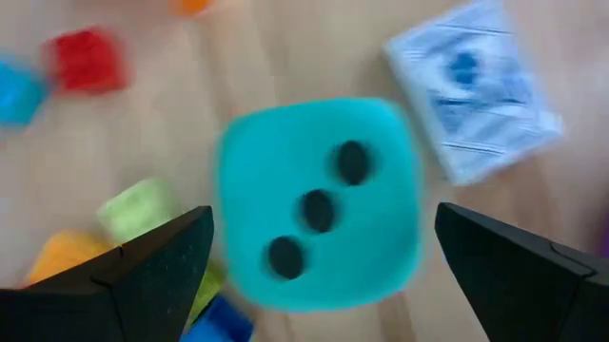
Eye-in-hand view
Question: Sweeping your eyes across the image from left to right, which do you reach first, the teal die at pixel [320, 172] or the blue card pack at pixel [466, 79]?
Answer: the teal die

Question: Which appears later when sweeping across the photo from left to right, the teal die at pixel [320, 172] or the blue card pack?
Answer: the blue card pack

